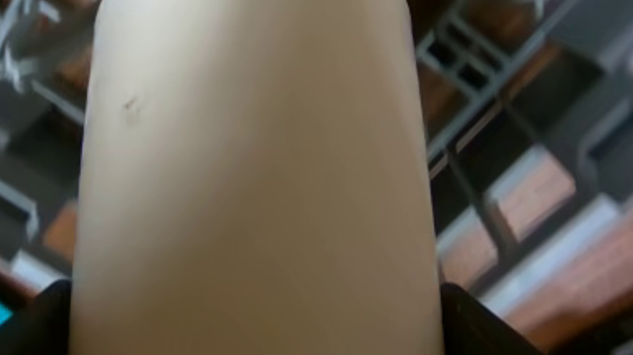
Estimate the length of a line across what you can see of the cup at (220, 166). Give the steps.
Real span ≈ 5.5 cm
Edges: (83, 166), (425, 166)
Span in the image = 425 - 83 = 342 px
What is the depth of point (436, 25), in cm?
22.9
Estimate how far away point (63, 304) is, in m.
0.086
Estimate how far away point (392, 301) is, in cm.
7.3
